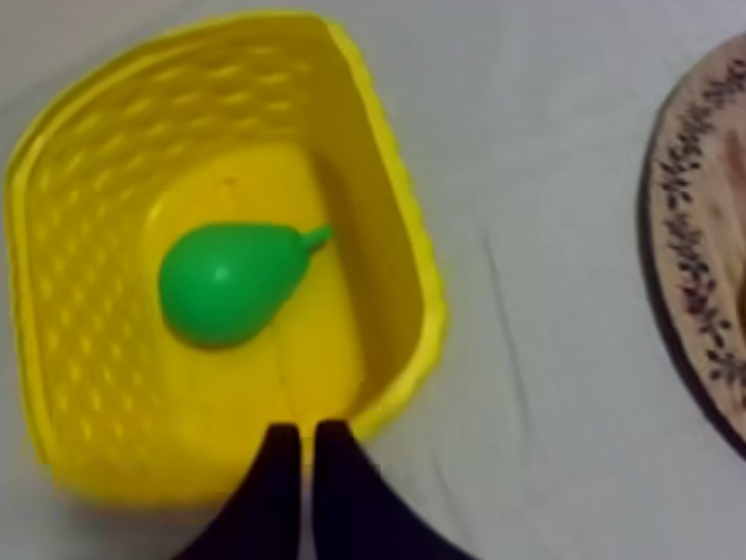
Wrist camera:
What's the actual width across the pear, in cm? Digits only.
7.8
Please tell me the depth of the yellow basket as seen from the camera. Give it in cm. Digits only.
40.0
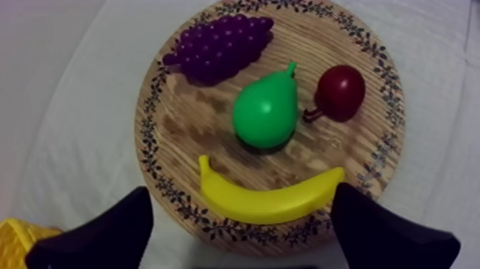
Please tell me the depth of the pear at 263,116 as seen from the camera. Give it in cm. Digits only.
25.5
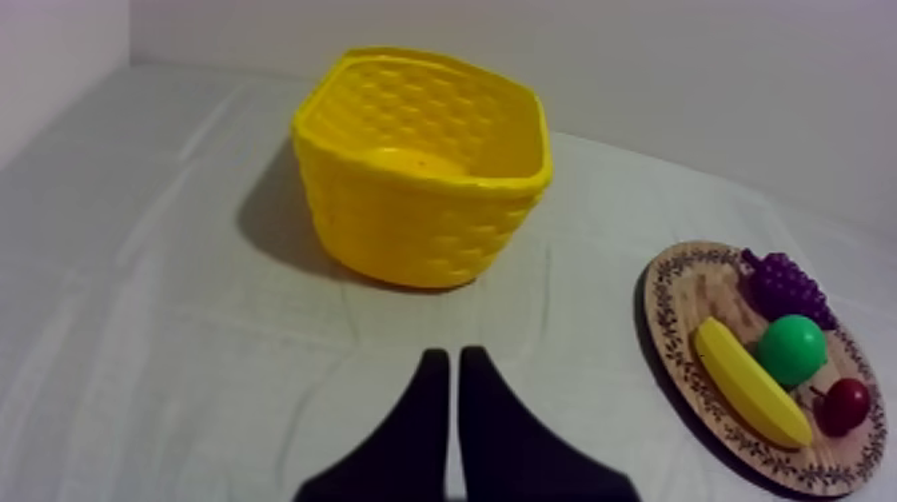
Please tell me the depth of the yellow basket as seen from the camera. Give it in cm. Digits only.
54.5
